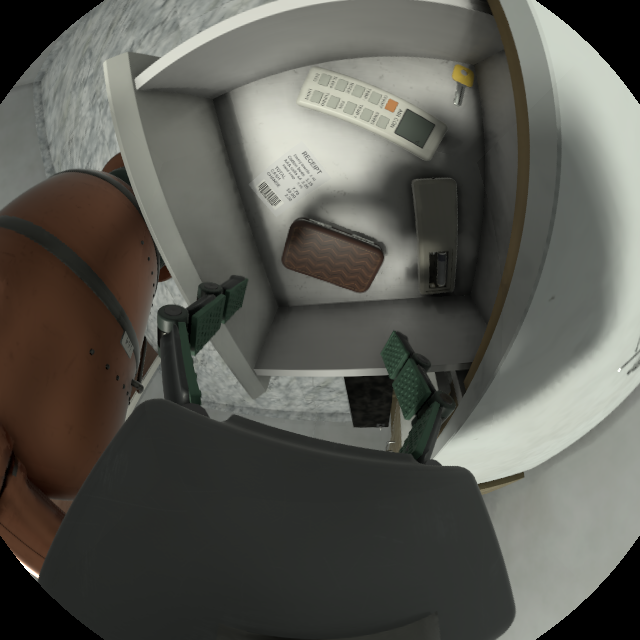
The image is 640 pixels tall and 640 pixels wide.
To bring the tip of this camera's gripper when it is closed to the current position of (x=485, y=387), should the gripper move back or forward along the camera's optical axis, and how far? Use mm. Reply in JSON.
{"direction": "back", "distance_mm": 61}

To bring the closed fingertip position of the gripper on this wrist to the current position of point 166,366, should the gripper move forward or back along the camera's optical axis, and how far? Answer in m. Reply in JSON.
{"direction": "back", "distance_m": 0.095}

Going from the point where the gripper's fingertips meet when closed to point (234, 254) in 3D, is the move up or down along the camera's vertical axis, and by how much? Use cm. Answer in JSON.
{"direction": "up", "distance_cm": 6.9}

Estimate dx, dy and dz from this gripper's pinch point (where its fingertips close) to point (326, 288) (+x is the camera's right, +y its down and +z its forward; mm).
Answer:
(10, -43, 125)

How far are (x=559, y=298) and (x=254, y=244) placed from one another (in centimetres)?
28.3

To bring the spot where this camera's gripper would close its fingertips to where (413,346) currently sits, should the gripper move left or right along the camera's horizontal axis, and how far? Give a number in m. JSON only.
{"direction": "right", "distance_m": 0.099}

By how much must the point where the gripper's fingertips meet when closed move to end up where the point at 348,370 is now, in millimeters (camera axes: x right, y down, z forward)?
(30, 47, 53)

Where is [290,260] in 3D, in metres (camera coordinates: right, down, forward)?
(-0.033, -0.066, 0.250)

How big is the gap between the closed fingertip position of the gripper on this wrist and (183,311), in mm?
97

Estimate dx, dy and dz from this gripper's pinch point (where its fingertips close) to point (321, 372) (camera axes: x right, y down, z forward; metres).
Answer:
(0.003, 0.051, 0.061)

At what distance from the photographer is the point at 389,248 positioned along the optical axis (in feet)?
0.810

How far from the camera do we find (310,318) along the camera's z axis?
11.59 inches

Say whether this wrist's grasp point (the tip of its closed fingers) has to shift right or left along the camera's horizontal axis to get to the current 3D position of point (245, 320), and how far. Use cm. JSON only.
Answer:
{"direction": "left", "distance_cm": 7.7}

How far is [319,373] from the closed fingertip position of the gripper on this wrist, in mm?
82

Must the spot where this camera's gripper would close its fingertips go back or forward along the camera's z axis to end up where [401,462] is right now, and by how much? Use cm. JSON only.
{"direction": "back", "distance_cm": 12.0}

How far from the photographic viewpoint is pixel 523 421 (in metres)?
0.139

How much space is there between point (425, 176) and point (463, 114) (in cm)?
8.5

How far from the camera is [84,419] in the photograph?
0.133 m

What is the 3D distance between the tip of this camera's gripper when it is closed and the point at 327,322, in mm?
112

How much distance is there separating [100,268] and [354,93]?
0.321 metres
